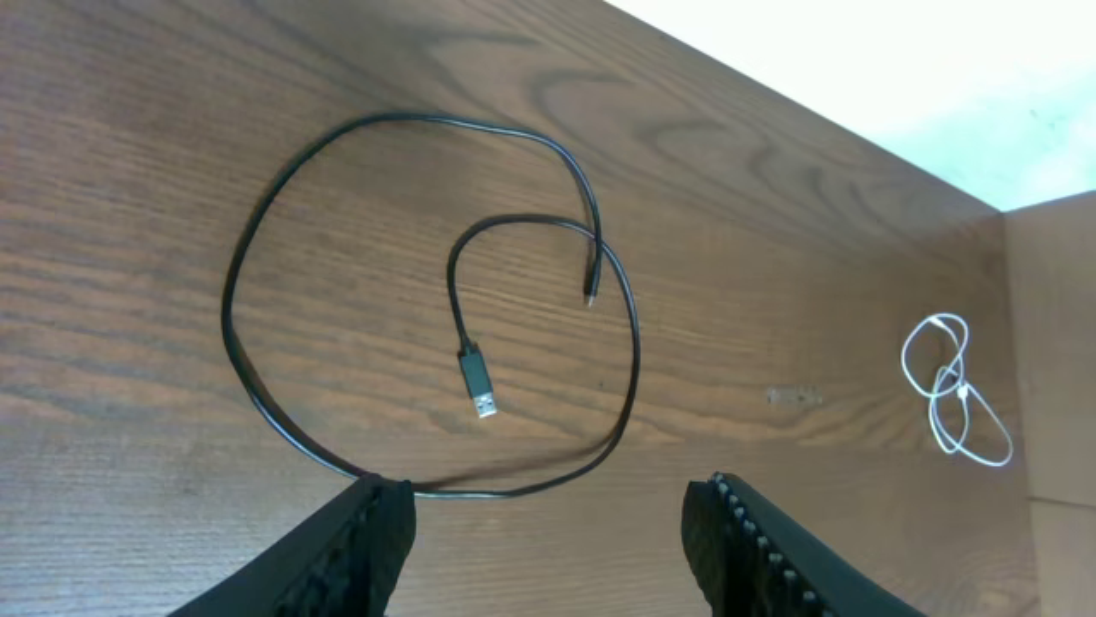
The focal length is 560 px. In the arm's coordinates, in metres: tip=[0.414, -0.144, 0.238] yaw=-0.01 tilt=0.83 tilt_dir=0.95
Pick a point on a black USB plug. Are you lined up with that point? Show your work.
Black USB plug: at (473, 367)
Where the gripper would land if lowered vertically: (304, 443)
Offset right in the picture ≈ 0.095 m
Offset up in the picture ≈ 0.046 m
Picture right, in the arm's axes = (cos(yaw), sin(yaw)) = (cos(-0.01), sin(-0.01)) = (1.000, -0.010)
Picture up, in the arm's axes = (-sin(yaw), cos(yaw)) = (0.010, 1.000)
Move = offset right × picture right + offset up × picture up = 0.095 × (1.000, -0.010) + 0.046 × (0.010, 1.000) = (0.095, 0.045) m
Goal = tip + move = (0.414, -0.144) + (0.095, 0.045) = (0.509, -0.099) m
Length of the move = √(0.095² + 0.045²) = 0.105 m
Lined up (within 0.02 m)? 0.105 ≥ 0.02, so no
